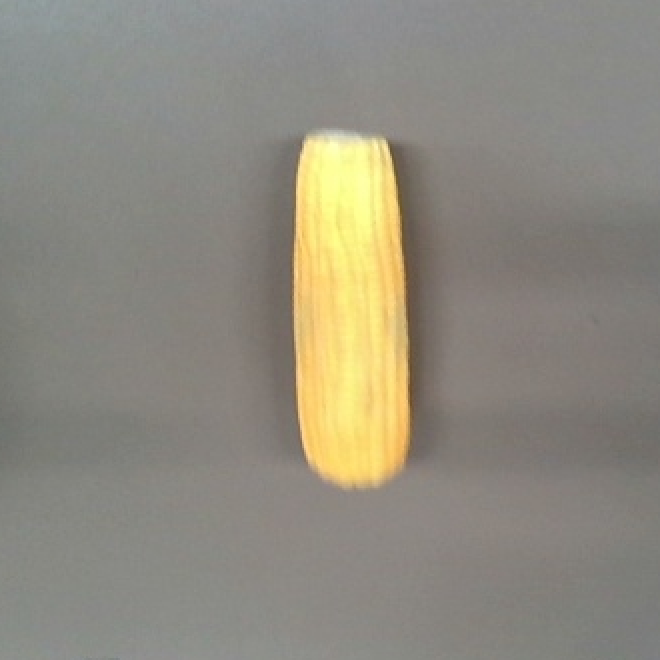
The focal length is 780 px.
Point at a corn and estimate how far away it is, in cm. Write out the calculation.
Position in the image: (355, 311)
Edge pixels: (344, 132), (357, 489)
Size in pixels = sqrt((357 - 344)**2 + (489 - 132)**2) = 357 px
Actual size ~ 15.6 cm
Distance from the camera = focal length * actual size / size in pixels = 780 * 15.6 / 357 = 34.1 cm
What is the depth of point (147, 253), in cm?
35.7
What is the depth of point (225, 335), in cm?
37.3
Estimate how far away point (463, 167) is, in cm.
34.2
